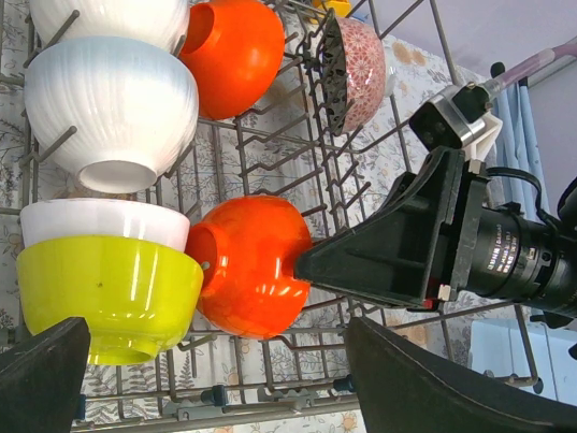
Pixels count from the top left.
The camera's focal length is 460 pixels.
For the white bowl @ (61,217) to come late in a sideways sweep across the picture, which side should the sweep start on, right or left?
Right.
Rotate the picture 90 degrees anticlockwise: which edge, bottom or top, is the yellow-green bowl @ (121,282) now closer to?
Bottom.
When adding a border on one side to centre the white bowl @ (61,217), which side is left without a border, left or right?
Right.
